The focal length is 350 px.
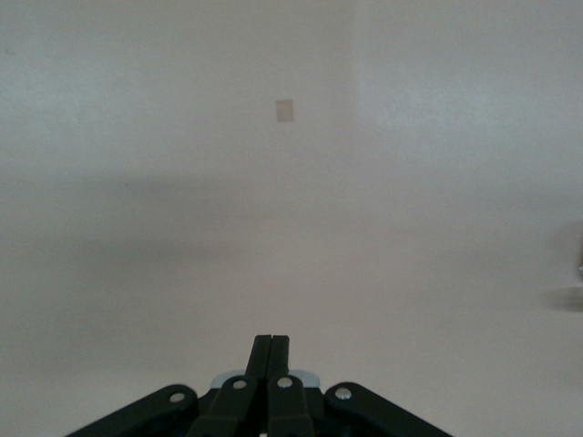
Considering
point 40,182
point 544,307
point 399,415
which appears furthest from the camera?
point 544,307

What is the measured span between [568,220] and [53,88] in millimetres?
769

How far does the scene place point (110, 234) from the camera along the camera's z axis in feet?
1.728

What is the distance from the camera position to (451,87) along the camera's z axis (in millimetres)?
485

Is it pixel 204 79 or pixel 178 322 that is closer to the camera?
pixel 204 79

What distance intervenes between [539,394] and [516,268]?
0.239 meters

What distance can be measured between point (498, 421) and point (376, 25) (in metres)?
0.670

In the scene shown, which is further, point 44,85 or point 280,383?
point 44,85

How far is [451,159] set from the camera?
0.507 metres

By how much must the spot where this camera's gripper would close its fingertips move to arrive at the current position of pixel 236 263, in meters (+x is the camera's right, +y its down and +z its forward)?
(-0.078, 0.000, 0.374)

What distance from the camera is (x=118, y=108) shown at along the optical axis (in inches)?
19.17

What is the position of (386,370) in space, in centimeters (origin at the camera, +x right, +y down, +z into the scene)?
(15.3, 24.5, 58.2)

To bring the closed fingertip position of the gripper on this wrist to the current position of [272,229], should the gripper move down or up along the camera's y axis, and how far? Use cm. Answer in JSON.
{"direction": "up", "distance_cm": 5.1}

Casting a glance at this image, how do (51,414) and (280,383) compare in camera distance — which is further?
(51,414)

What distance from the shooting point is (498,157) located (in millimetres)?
506

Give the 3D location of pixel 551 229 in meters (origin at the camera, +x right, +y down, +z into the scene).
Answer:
(0.391, 0.011, 0.532)

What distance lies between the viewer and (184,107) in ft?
1.599

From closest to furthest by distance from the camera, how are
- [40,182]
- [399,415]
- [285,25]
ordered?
[399,415] < [285,25] < [40,182]

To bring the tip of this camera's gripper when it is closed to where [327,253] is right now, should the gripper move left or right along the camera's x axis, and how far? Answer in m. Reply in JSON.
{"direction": "right", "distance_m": 0.060}

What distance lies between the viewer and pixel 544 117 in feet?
1.623

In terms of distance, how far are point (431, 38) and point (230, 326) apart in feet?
1.676

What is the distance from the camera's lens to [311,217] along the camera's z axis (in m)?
0.523

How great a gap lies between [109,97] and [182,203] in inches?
6.85

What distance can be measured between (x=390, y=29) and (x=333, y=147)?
170 mm

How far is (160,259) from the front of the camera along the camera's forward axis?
0.536 meters

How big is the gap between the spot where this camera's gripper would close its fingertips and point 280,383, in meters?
0.048

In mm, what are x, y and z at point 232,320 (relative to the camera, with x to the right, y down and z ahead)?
(-98, 155, 560)
